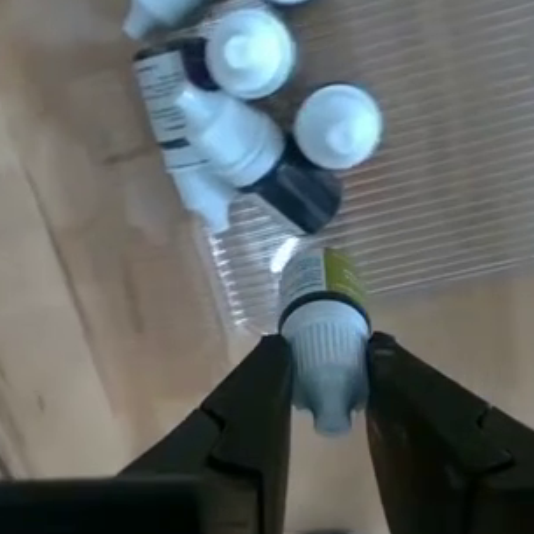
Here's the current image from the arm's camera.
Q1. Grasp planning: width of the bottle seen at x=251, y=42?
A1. 1.9 centimetres

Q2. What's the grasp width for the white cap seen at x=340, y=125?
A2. 2.1 centimetres

